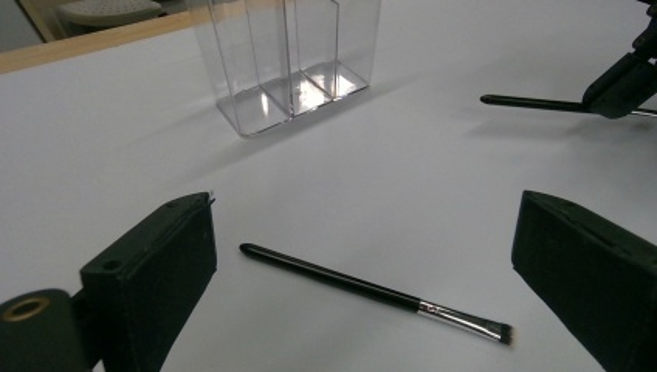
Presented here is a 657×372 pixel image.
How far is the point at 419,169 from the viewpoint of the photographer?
0.238 metres

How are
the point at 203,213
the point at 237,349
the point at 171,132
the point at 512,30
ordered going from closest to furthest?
the point at 203,213 → the point at 237,349 → the point at 171,132 → the point at 512,30

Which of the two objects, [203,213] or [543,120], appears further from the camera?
[543,120]

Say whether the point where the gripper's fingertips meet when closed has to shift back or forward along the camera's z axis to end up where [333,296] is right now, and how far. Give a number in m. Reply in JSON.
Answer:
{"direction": "forward", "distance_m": 0.064}

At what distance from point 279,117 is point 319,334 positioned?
162mm

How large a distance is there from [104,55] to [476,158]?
360mm

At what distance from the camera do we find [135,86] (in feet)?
0.983

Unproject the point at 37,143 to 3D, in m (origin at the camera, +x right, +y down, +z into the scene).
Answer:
(-0.219, -0.032, 0.250)

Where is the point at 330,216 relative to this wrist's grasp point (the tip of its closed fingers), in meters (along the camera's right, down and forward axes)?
(-0.009, 0.012, 0.098)

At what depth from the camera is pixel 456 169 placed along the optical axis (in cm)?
23.9

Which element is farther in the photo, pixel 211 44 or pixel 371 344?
pixel 211 44

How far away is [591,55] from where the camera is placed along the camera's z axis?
1.133ft

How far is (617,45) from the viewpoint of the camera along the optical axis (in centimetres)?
35.8

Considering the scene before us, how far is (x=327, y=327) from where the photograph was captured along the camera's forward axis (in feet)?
0.550

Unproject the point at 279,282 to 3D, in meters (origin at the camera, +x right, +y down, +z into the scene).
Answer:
(-0.027, 0.053, 0.182)

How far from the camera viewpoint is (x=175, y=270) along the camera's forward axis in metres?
0.073

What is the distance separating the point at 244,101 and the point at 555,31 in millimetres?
367

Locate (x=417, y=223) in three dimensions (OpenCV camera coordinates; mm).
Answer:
(55, 24, 208)

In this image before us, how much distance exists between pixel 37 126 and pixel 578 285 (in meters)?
0.348

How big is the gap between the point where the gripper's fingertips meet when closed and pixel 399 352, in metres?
0.089

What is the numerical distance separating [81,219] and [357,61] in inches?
8.80

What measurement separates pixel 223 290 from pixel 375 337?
0.270 feet

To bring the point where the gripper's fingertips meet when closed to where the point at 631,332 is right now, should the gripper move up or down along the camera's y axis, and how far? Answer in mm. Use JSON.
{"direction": "down", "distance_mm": 19}

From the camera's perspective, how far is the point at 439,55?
0.342 m

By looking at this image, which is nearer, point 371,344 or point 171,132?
point 371,344

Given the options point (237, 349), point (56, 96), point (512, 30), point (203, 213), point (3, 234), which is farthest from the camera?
point (512, 30)

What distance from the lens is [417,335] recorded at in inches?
6.52
